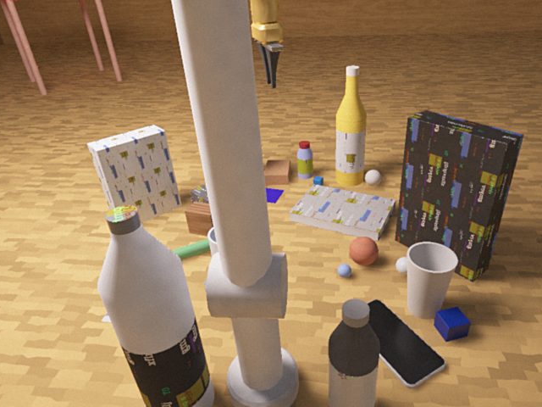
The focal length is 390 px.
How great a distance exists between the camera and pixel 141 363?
17.80 inches

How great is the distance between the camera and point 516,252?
76.1cm

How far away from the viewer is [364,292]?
0.704 meters

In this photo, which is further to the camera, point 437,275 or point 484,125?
point 484,125

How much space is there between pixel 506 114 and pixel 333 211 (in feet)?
3.226

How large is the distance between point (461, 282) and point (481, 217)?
0.455 ft

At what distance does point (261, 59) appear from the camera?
256.6cm

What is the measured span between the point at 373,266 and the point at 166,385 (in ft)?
1.456

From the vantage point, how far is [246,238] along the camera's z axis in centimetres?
39.6

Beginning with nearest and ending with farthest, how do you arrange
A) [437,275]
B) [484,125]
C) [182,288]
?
[182,288] → [437,275] → [484,125]

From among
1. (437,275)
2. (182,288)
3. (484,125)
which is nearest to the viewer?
(182,288)

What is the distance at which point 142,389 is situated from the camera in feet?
1.595

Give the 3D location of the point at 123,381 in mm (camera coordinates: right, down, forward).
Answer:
(-217, 262, 596)

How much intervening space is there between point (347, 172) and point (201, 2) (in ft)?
2.567

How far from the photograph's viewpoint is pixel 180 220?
3.163 feet

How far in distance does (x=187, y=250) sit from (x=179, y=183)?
35.8 centimetres

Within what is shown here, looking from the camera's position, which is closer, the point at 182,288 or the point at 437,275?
the point at 182,288

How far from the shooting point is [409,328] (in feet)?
2.023

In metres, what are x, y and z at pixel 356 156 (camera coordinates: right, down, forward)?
(0.219, -0.121, 1.001)

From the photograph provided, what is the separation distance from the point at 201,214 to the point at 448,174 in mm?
510

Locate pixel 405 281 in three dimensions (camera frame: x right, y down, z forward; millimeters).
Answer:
(251, 145, 720)

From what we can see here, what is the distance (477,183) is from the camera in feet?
2.043
